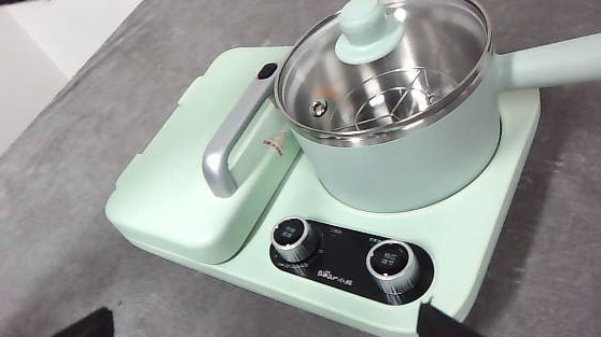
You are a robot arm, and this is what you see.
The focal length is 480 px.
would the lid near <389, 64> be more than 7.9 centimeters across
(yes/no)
Yes.
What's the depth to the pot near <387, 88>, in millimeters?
357 millimeters.
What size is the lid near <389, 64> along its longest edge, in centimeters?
15 centimeters.
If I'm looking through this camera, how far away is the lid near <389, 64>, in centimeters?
35 centimeters.
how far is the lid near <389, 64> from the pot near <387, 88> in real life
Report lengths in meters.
0.02 meters.
